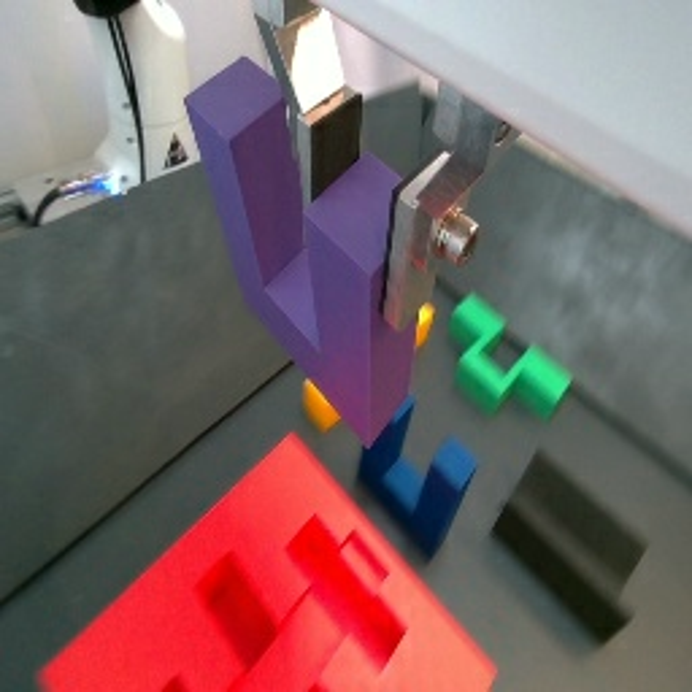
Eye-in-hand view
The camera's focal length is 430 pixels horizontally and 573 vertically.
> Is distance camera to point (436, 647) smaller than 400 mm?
yes
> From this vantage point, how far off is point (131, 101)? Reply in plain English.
Depth: 528 mm.
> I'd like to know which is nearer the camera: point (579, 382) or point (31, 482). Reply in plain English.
Point (31, 482) is in front.
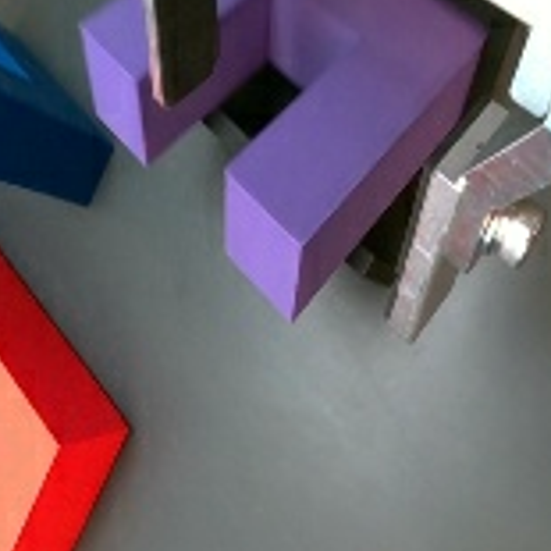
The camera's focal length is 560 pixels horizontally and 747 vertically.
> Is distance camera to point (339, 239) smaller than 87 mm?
no
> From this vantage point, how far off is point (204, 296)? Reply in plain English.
Depth: 269 mm.
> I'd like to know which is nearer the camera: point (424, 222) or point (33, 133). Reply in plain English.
Point (424, 222) is in front.
